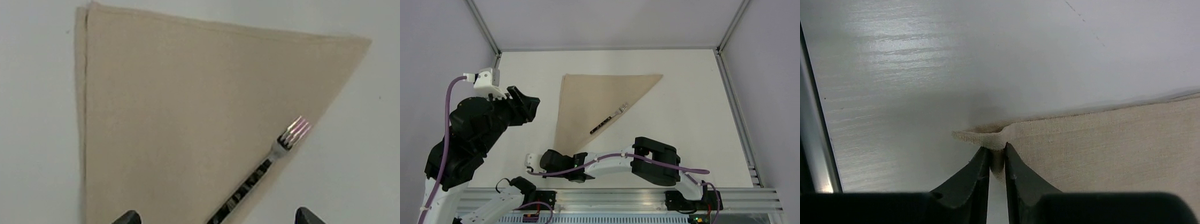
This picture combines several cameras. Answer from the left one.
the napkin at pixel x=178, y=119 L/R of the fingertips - left
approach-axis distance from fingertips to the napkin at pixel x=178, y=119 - 0.33 m
